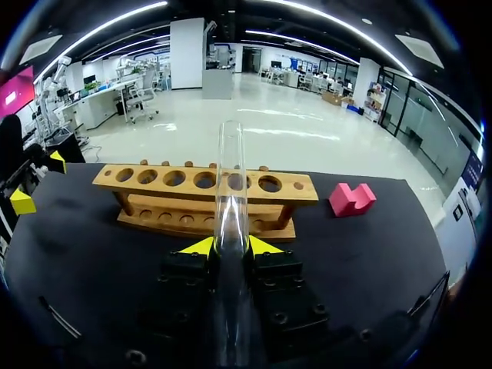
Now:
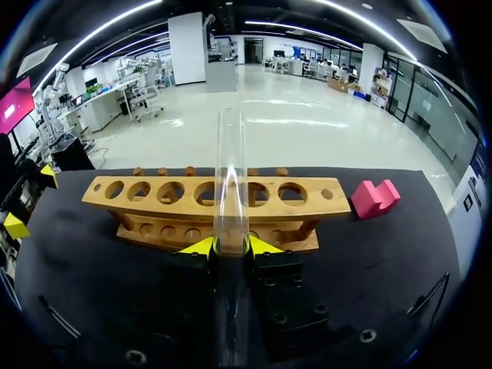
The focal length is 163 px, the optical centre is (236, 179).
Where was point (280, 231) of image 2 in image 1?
[261, 221]
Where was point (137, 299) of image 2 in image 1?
[133, 277]
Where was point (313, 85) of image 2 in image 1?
[307, 97]
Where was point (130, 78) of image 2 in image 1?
[128, 79]
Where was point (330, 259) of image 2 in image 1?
[306, 248]
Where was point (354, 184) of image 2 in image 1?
[331, 186]
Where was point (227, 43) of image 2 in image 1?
[226, 51]
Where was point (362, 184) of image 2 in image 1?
[338, 186]
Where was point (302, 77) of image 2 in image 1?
[297, 88]
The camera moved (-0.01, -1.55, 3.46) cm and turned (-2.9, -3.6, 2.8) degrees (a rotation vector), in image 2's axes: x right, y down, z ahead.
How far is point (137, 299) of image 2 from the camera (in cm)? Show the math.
In image 1: (133, 277)
Lens distortion: too large to triangulate
Depth by eye: about 11.2 cm
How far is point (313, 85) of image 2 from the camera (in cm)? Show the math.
In image 1: (307, 97)
Lens distortion: too large to triangulate
Depth by eye: about 415.5 cm
